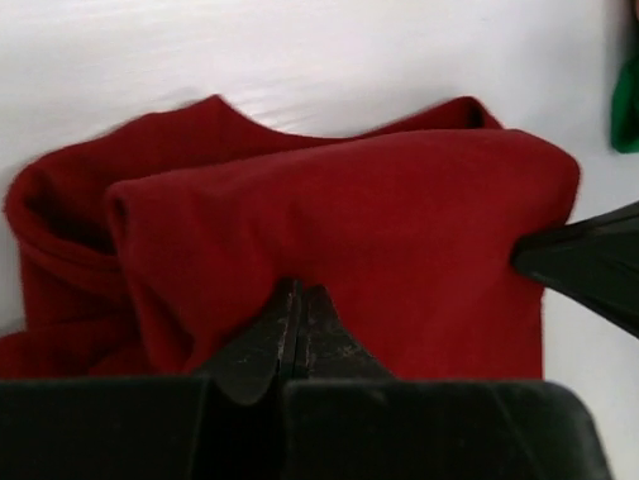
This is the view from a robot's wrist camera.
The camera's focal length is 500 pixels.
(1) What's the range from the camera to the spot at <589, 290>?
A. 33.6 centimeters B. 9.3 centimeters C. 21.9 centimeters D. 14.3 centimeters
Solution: C
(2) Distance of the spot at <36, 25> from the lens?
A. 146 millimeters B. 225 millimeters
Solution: A
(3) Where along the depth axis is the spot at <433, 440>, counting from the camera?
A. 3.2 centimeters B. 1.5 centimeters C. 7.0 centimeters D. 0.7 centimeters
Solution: A
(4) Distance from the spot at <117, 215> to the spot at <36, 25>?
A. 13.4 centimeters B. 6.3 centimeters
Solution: B
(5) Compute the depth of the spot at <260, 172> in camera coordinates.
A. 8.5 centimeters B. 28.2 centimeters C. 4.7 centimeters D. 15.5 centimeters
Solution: D
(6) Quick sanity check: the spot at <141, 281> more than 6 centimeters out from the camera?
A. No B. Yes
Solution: B
